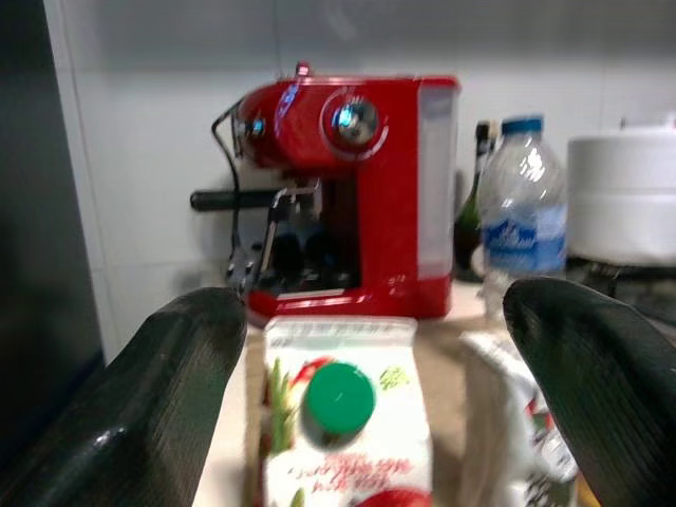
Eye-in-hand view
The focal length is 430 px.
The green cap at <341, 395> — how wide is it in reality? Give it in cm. 2.9 cm
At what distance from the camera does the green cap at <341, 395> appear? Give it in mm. 179 mm
